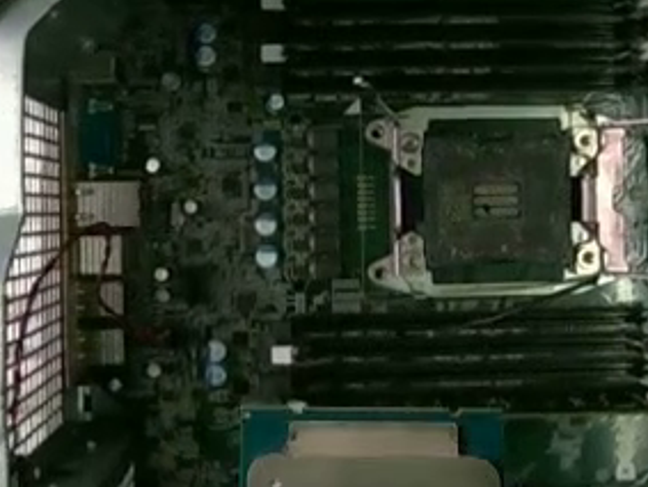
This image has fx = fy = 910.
Measure how far the motherboard socket at (502, 204) and pixel (326, 348) are from each other.
roughly 3.5 inches

Measure how far pixel (161, 21) and pixel (518, 99) are from each other.
roughly 5.7 inches

Measure how far pixel (509, 19) and pixel (573, 433) are from each other.
roughly 6.6 inches

Measure how far pixel (488, 451) and pixel (509, 254) are from each other.
roughly 8.2 inches

Distance of the motherboard socket at (502, 204) from the lens?
roughly 14.3 inches

